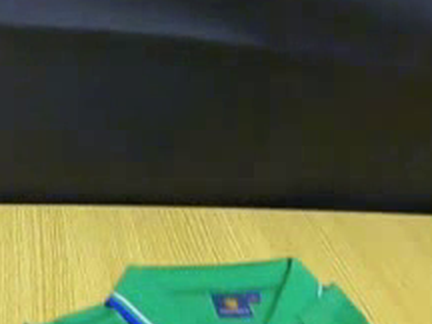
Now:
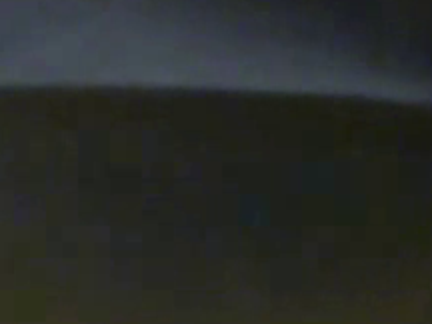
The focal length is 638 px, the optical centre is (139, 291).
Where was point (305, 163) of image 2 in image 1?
[148, 75]
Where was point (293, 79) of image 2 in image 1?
[142, 27]
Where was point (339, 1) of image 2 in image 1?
out of view
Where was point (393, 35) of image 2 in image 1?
[207, 2]
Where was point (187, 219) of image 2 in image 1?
[75, 106]
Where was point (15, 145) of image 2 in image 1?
out of view
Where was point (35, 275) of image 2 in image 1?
out of view
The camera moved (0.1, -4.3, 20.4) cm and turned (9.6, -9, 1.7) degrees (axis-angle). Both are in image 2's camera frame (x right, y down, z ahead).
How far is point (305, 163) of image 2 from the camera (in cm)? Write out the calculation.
Match in image 1: (148, 75)
Lens distortion: too large to triangulate
Depth: about 28.6 cm
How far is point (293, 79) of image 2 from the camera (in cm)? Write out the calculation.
Match in image 1: (142, 27)
Lens distortion: too large to triangulate
Depth: about 26.0 cm
